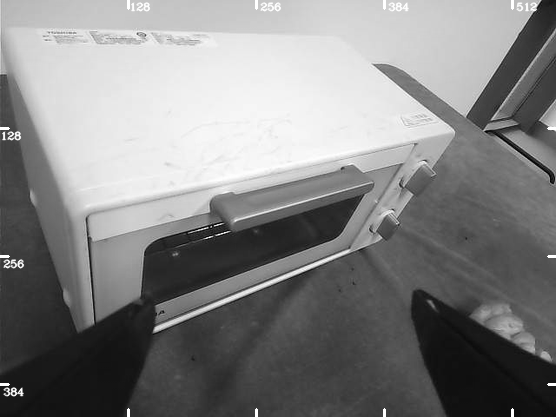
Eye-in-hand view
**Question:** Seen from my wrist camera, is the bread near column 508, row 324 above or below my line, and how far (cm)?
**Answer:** Down: 20.7 centimeters

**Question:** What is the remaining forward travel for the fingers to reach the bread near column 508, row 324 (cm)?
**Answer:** 26.7 centimeters

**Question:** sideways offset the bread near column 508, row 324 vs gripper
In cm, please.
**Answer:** Right: 25.0 centimeters

